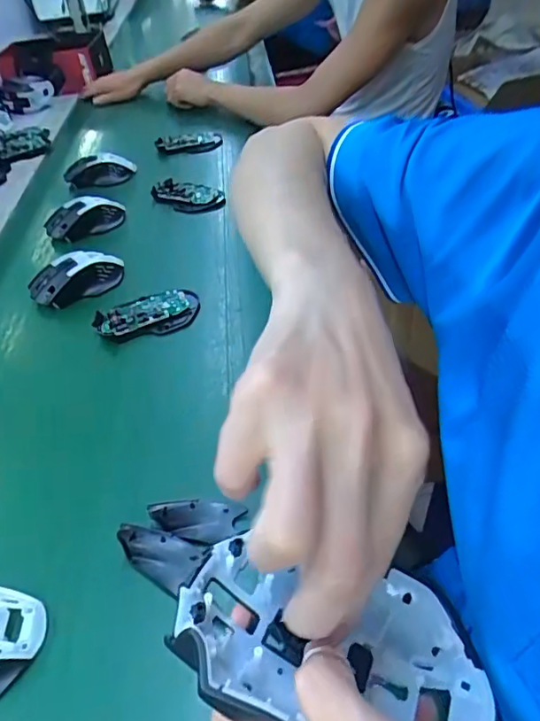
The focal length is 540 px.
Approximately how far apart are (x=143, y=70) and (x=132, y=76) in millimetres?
28

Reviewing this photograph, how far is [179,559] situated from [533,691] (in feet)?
0.77

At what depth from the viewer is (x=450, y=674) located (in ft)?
0.66

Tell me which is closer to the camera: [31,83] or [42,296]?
[42,296]

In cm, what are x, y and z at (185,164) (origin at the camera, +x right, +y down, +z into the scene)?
(-13.7, -31.7, 87.4)

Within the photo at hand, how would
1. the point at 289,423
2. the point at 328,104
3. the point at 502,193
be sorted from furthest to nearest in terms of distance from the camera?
the point at 328,104 > the point at 502,193 > the point at 289,423

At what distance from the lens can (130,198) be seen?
2.676ft

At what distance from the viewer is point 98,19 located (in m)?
1.57

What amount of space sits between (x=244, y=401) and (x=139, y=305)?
462mm

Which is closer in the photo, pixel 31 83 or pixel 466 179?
pixel 466 179

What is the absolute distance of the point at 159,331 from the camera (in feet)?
1.91

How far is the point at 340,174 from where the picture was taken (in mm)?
344

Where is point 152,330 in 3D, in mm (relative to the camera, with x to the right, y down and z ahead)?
(-126, -32, 582)

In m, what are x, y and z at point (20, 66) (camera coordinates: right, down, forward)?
(-0.576, -0.679, 1.250)

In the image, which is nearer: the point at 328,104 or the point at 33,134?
the point at 328,104

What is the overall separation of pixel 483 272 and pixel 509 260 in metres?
0.02

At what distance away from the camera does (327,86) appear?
2.834 ft

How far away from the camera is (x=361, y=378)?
0.18m

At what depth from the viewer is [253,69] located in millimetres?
1242

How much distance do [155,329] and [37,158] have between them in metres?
0.60

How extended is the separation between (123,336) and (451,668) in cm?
46.0

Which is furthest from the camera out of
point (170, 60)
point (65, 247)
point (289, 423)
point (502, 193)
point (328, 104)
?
point (170, 60)

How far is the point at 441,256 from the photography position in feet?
1.02
